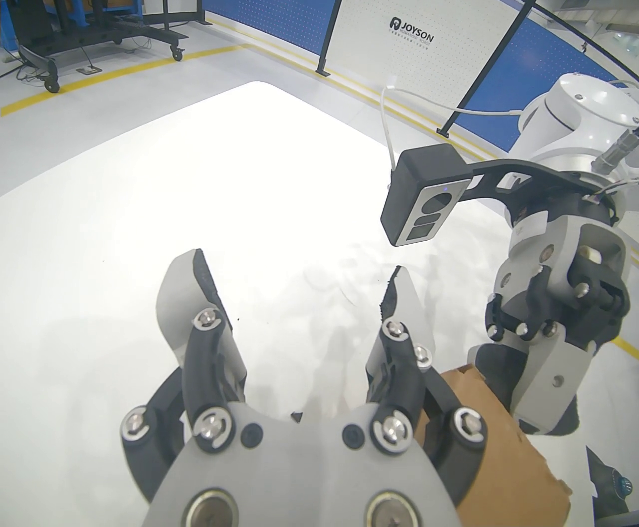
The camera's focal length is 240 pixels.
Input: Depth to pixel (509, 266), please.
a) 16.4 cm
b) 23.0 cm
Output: a
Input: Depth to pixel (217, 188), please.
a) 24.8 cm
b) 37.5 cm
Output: a
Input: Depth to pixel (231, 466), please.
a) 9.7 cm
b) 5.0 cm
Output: b
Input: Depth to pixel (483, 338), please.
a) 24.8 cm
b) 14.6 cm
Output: a
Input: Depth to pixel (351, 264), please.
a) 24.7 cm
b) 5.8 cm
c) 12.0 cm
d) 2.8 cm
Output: a
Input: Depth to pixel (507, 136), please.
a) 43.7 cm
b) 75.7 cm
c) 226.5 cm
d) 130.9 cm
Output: c
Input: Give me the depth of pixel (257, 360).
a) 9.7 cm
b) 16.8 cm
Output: b
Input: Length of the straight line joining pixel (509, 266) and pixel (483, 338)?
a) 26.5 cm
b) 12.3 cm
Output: b
